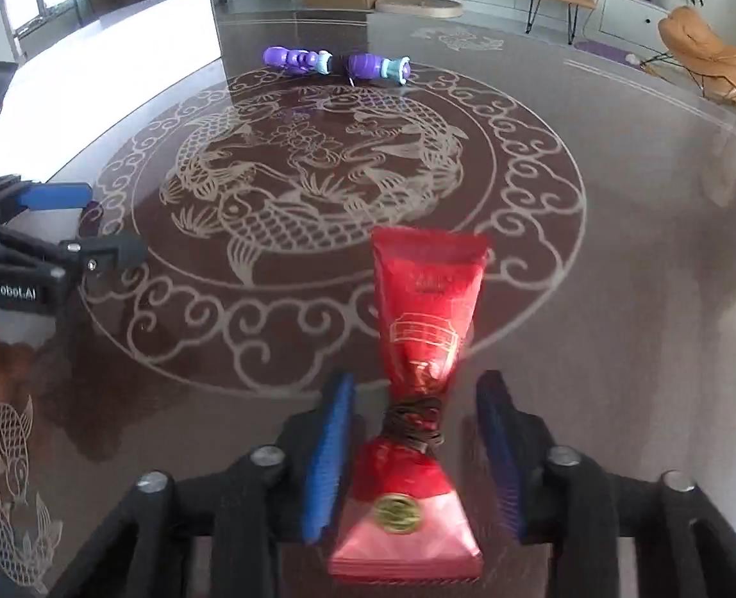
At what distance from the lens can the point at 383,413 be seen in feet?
0.46

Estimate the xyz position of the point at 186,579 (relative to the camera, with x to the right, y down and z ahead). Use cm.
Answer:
(-3.7, 5.5, 5.7)

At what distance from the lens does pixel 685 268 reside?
16.2 centimetres

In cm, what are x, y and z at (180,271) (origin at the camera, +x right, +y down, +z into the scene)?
(-9.8, -1.3, 18.8)

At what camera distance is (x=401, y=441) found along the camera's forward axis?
0.341 ft

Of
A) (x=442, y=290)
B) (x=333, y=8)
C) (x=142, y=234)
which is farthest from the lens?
(x=333, y=8)

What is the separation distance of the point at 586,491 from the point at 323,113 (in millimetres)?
286

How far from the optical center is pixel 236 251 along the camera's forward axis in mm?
193

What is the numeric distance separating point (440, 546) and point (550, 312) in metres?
0.11

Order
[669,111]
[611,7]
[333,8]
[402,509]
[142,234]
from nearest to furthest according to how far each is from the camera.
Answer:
[402,509] → [142,234] → [669,111] → [611,7] → [333,8]

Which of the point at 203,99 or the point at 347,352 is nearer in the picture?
the point at 347,352

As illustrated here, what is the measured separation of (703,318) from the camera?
14.4 centimetres

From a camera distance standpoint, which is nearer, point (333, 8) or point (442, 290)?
point (442, 290)

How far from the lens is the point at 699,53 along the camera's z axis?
0.95 meters

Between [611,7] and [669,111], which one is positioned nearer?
[669,111]

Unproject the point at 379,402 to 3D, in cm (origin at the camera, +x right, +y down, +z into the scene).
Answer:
(0.4, 3.8, 14.1)

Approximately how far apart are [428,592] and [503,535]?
3.1 centimetres

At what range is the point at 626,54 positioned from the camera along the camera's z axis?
1681 millimetres

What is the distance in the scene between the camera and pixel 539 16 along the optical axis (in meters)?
1.93

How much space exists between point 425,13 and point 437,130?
2541mm

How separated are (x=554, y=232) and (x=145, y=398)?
0.691 ft

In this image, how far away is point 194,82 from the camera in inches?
14.07

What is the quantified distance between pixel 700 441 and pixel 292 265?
20.0cm
